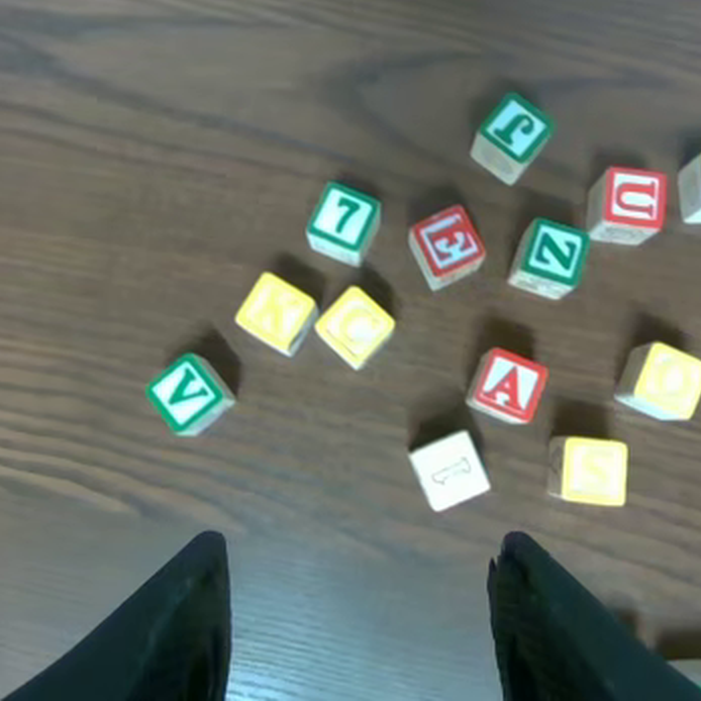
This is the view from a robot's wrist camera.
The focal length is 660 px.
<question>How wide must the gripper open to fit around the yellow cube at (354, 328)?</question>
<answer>I'd estimate 3.1 cm.</answer>
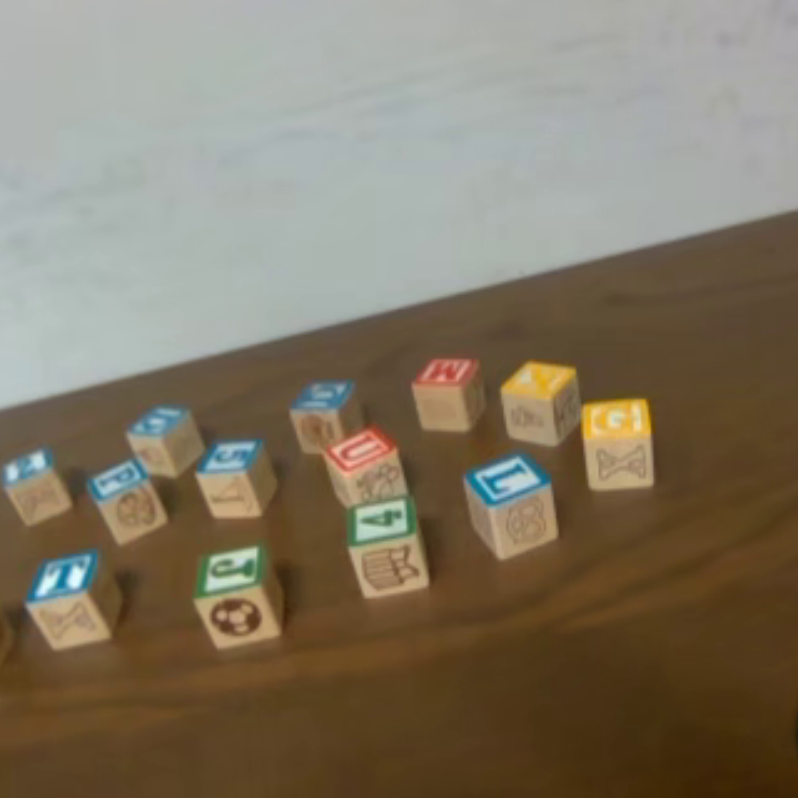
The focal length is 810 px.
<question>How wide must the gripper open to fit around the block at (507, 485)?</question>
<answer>I'd estimate 3.6 cm.</answer>
